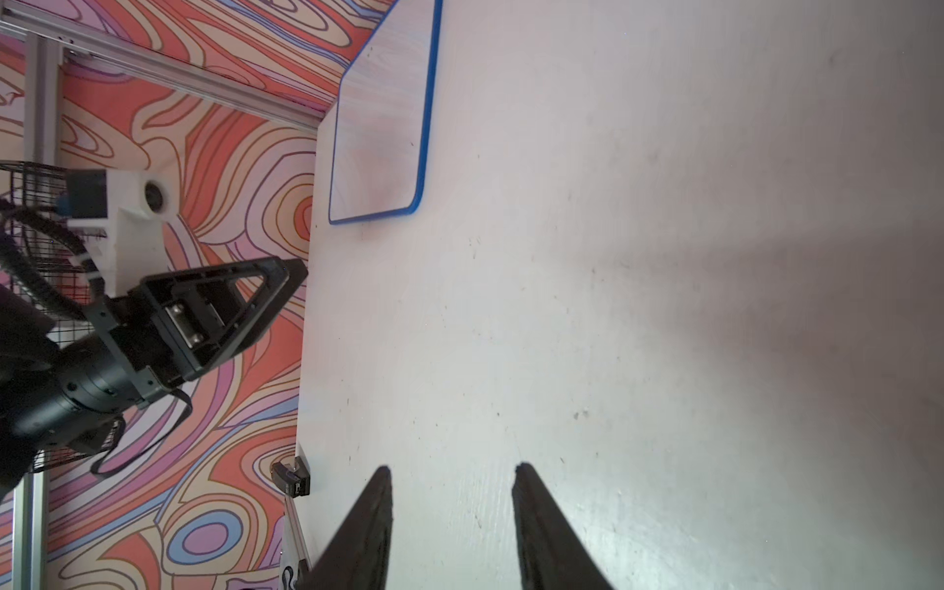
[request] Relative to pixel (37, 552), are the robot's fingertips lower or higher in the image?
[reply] The robot's fingertips are higher in the image.
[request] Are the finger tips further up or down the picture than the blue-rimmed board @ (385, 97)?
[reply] In the picture, the finger tips appear further down.
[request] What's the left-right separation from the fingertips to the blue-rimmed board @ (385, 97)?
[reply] For the blue-rimmed board @ (385, 97): 3.3 in left.
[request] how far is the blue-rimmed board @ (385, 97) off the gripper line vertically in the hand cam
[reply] I'd say 4.2 in up.
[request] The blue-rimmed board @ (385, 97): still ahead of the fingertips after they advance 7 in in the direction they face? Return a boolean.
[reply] true
